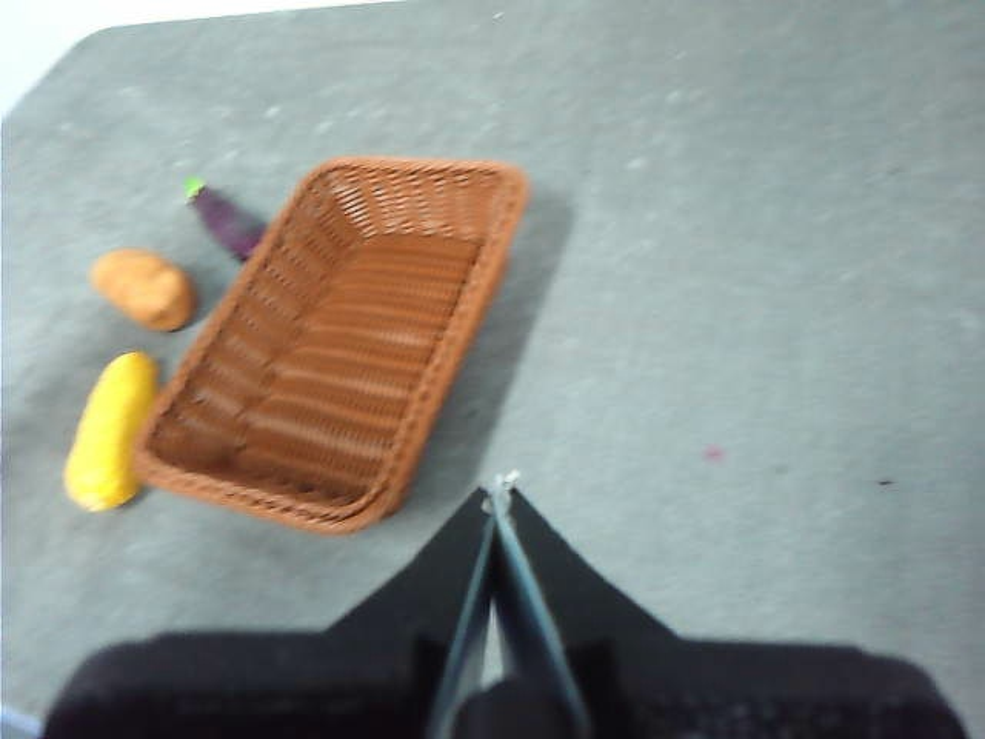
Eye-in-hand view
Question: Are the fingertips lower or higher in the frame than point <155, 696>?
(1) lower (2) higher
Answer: 2

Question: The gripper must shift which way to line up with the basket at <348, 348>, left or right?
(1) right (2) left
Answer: 2

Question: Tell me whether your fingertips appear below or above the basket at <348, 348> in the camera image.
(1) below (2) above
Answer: 1

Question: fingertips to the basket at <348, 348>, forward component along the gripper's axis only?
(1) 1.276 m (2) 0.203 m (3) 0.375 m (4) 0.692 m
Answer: 3

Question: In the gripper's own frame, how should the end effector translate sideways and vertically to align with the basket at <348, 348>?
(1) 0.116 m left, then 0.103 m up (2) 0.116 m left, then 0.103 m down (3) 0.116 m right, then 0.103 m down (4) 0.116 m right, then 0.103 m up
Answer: 2

